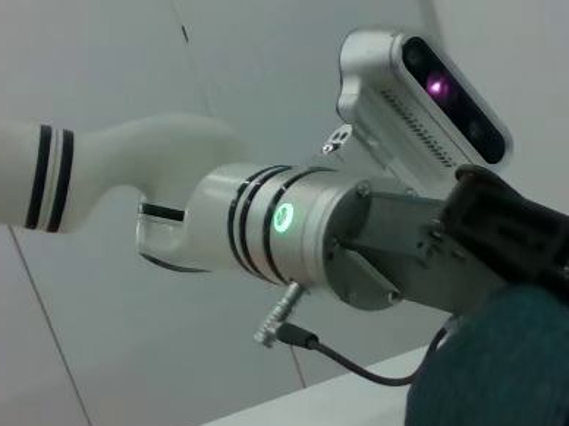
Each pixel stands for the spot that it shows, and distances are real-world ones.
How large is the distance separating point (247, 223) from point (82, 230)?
3.275 ft

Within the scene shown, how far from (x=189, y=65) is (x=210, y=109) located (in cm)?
7.0

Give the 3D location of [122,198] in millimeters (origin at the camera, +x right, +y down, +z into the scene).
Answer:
(-244, -22, 1346)

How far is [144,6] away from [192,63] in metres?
0.106

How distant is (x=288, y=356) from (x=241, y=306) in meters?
0.106

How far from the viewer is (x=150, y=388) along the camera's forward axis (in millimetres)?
1376

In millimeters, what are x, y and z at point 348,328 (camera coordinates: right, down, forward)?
(98, 178, 1356)

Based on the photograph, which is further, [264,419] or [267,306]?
[267,306]

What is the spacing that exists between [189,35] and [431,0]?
0.352 m

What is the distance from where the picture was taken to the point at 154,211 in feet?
1.571

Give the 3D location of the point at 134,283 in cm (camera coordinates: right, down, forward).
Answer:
(-23.0, 10.8, 135.9)

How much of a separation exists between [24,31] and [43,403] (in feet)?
1.852

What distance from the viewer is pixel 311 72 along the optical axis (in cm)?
131.7

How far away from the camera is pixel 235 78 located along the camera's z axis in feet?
4.344

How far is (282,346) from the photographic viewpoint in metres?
1.359

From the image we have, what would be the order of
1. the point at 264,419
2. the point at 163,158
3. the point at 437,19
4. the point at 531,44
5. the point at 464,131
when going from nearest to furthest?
the point at 464,131
the point at 163,158
the point at 264,419
the point at 531,44
the point at 437,19

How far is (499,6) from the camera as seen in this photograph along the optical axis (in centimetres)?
105.1

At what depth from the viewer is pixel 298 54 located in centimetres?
131.6

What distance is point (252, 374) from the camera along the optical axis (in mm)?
1368

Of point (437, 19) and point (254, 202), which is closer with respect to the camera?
point (254, 202)

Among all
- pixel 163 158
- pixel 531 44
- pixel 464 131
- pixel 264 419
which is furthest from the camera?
pixel 531 44

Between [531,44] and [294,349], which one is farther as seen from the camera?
[294,349]

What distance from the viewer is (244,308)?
1357mm
